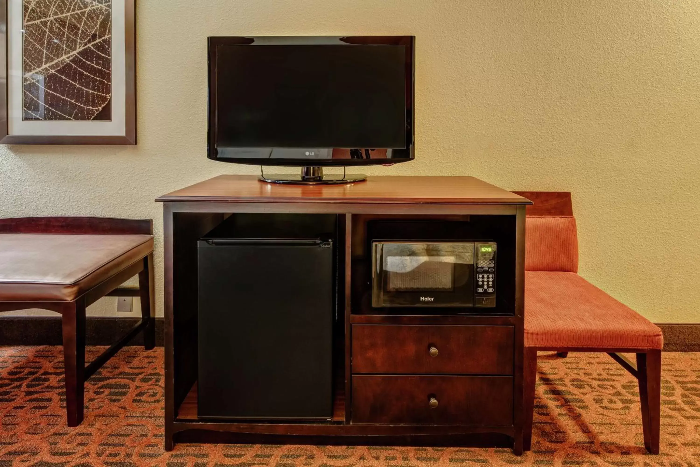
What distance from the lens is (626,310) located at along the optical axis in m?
1.44

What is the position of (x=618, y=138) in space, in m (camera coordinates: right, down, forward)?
(1.08, -0.38, 1.98)

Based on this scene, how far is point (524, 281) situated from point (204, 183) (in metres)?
1.09

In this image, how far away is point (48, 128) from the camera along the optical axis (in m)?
1.97

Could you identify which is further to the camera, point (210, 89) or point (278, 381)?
point (210, 89)

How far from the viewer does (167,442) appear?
56.0 inches

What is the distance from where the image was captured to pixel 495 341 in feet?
4.63

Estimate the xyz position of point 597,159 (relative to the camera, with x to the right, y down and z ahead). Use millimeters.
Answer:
(1001, -298, 1992)

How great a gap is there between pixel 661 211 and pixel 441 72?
1.07 meters

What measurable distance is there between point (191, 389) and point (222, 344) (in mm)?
312

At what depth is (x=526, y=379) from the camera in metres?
1.39

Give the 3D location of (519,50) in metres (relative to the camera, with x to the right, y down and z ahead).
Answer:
(0.67, -0.72, 1.94)

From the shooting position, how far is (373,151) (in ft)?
5.63

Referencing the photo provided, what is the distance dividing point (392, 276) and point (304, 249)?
27cm

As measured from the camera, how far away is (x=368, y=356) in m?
1.42

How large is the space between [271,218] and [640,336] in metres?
1.18

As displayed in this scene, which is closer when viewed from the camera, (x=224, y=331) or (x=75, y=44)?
(x=224, y=331)

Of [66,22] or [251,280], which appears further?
[66,22]

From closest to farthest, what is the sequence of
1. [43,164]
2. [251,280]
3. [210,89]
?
1. [251,280]
2. [210,89]
3. [43,164]

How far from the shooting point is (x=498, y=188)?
5.16 feet

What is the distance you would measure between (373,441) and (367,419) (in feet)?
0.33

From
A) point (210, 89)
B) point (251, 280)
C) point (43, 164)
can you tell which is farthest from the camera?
point (43, 164)

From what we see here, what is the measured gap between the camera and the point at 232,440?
147 cm
